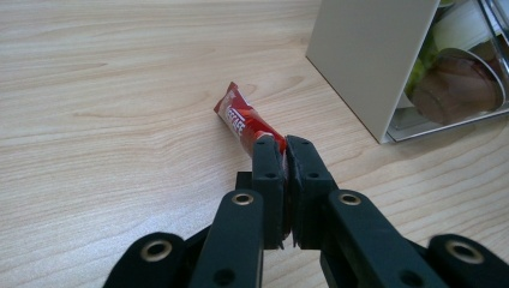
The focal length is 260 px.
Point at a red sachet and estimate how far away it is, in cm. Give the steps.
Position in the image: (239, 115)
Endpoints: (237, 135), (258, 116)
Span in pixels = √((258 − 237)² + (135 − 116)²) = 28 px
True span ≈ 1.7 cm
Distance = focal length × true span / span in pixels = 260 × 1.7 / 28 = 15.8 cm
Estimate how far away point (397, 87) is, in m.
0.180
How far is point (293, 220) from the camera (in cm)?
8.5
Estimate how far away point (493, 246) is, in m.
0.164
